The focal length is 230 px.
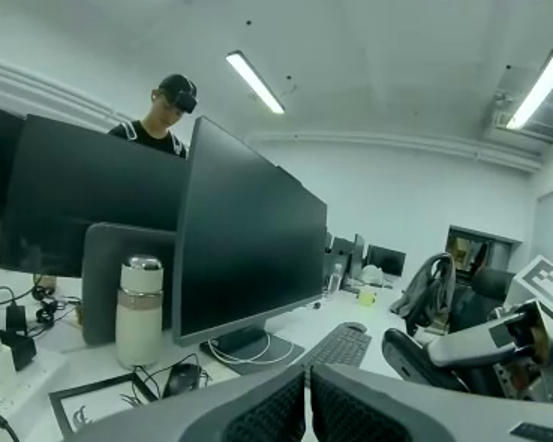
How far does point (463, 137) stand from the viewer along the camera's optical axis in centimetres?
277.5

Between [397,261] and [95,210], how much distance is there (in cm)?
341.0

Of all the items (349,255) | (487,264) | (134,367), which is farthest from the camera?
(487,264)

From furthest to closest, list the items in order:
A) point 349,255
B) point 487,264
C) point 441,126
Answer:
point 441,126 → point 487,264 → point 349,255

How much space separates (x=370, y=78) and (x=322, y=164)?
156.7 centimetres

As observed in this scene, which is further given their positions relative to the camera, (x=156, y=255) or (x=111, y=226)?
(x=156, y=255)

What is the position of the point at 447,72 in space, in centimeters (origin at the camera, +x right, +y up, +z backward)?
(206.8, 198.2, -218.7)

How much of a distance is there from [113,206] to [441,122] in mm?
4242

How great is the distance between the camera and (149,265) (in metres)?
0.366

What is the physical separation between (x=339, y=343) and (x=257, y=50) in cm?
356.9

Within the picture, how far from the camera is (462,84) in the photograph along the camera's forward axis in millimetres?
2230

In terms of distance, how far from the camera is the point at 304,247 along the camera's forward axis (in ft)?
1.976

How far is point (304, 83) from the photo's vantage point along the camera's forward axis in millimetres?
3313

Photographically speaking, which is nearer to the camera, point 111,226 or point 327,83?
point 111,226

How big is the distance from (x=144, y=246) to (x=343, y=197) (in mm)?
3466

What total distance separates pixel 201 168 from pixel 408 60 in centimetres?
327.5

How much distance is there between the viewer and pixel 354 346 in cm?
59.2

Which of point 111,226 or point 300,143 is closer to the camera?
point 111,226

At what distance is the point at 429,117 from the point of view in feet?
9.935

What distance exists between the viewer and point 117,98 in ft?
7.792

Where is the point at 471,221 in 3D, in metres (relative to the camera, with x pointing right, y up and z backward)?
(2.832, 0.092, -2.631)

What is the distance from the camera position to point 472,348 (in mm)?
123

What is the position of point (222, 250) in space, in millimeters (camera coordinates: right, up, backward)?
(-83, -45, -344)
